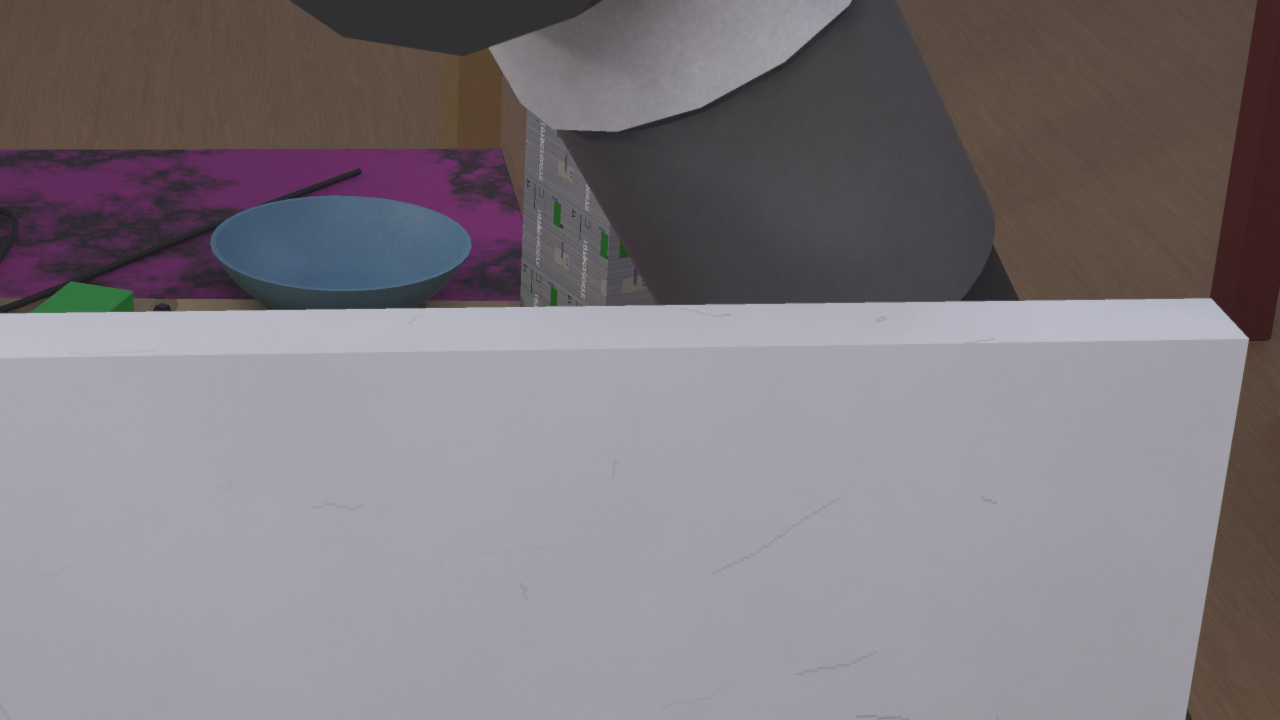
> So how far is the spot at (725,77) from the bowl near (340,252)? Roughly is fine. Tell me briefly.
Best guess: 1.0 m.
> So how far is the spot at (438,226) from the spot at (260,221)? Roughly is fine. Tell me briefly.
Best guess: 0.1 m.
> So how far is the spot at (157,160) from the spot at (383,64)? Roughly is fine. Tell me briefly.
Best guess: 2.3 m.
> So how far is the spot at (350,191) from the spot at (945,84)? Roughly is fine. Tell me briefly.
Best guess: 2.5 m.
> How much distance separates the camera from the bowl near (340,252)? Roughly is fine. Tell me briefly.
I'd estimate 1.5 m.
> What's the z-distance of the spot at (157,160) from the camera? Roughly is fine. Tell me briefly.
I'd estimate 1.6 m.
> Can you see whether the spot at (725,77) or the spot at (438,226) is farther from the camera? Tell me briefly.
It's the spot at (438,226).
